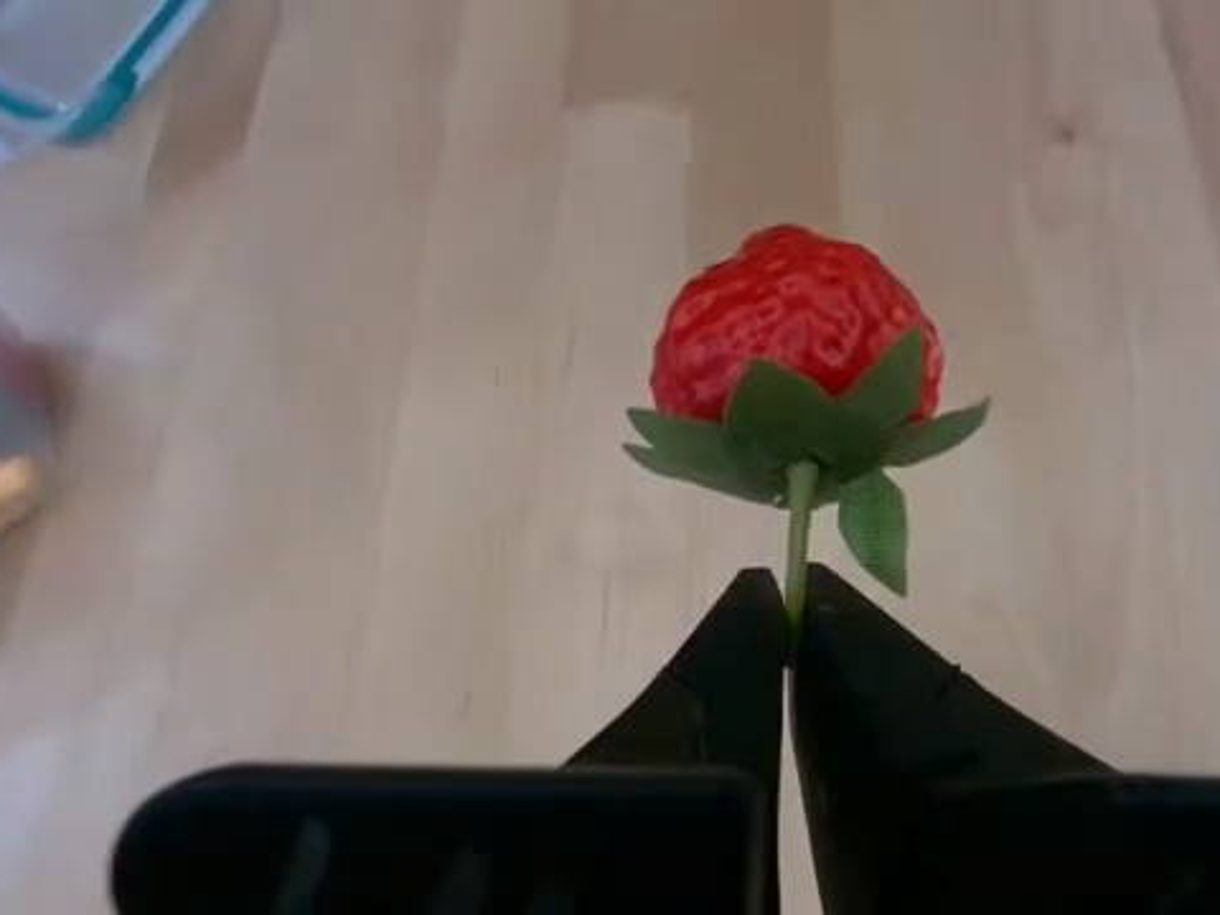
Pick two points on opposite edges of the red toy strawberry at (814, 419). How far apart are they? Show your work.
Physical size ≈ 2.8 cm
Edge pixels: (737, 497), (920, 314)
Size in the image = √((920 − 737)² + (497 − 314)²) = 259 px
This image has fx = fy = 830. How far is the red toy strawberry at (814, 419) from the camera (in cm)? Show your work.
Depth = focal length × physical size ÷ size in the image = 830 × 2.8 ÷ 259 = 9.0 cm
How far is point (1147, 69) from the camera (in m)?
0.233
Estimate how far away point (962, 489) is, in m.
0.207
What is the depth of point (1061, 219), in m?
0.224
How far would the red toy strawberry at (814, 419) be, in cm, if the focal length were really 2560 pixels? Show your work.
Depth = focal length × physical size ÷ size in the image = 2560 × 2.8 ÷ 259 = 27.7 cm
